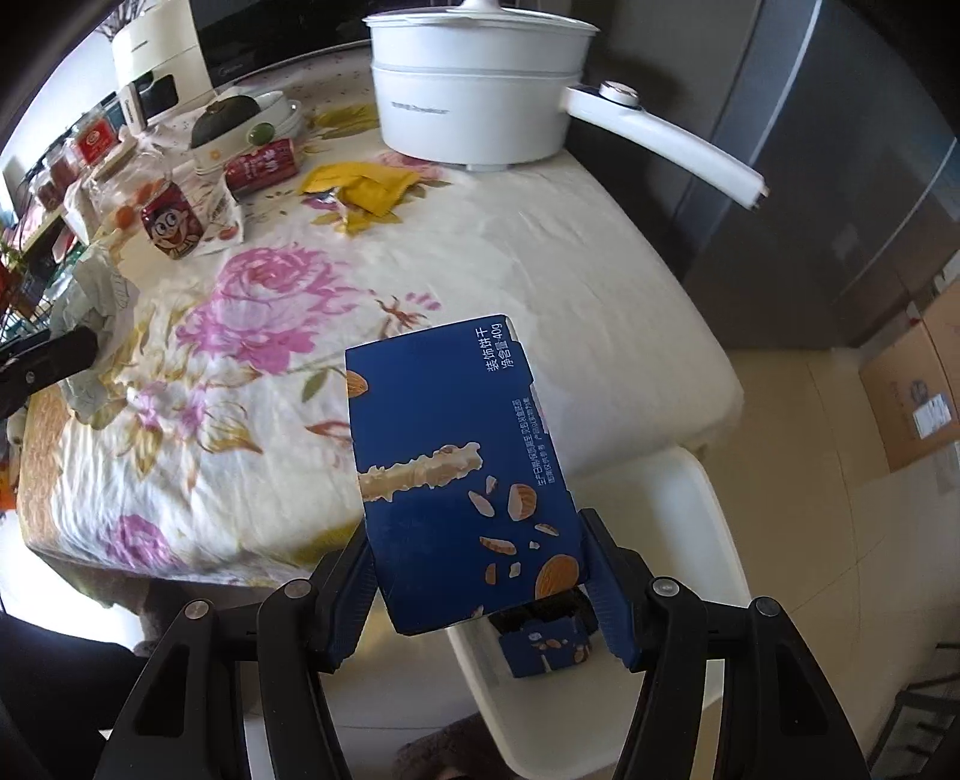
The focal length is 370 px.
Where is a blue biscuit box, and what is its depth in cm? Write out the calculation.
Pixel: (468, 504)
Opposite edges: (363, 497), (552, 445)
Size in pixels = √((552 - 363)² + (497 - 445)²) = 196 px
Physical size ≈ 5.7 cm
Distance from the camera = focal length · physical size / size in pixels = 370 · 5.7 / 196 = 10.8 cm
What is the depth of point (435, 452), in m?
0.106
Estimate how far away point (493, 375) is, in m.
0.114
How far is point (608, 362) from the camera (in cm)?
23.1
